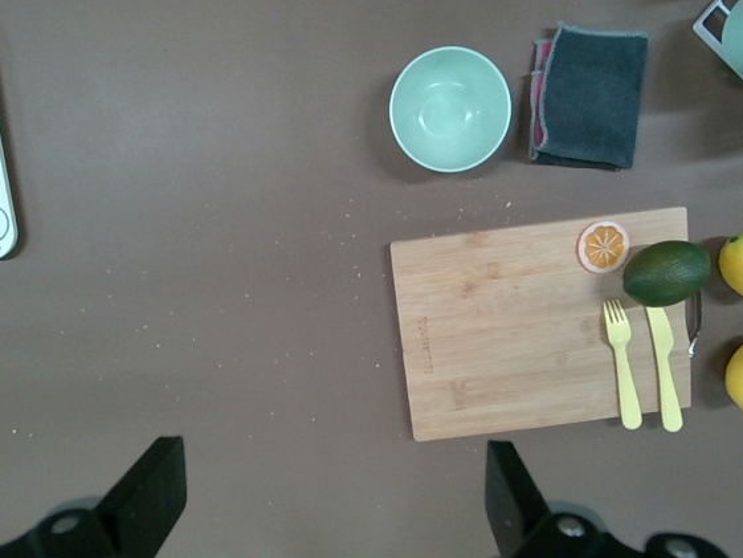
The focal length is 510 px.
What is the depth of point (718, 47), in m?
0.536
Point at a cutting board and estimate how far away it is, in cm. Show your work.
Pixel: (507, 350)
Endpoints: (537, 224), (562, 424)
Span in the image = √((562 - 537)² + (424 - 224)²) = 202 px
Physical span ≈ 23.8 cm
Depth = focal length × physical span / span in the image = 510 × 23.8 / 202 = 60.1 cm
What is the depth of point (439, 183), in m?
0.569
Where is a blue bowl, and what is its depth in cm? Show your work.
Pixel: (452, 101)
Endpoints: (406, 153), (494, 65)
Span in the image = √((494 - 406)² + (153 - 65)²) = 124 px
Physical span ≈ 12.0 cm
Depth = focal length × physical span / span in the image = 510 × 12.0 / 124 = 49.4 cm
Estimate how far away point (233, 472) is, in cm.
62.8
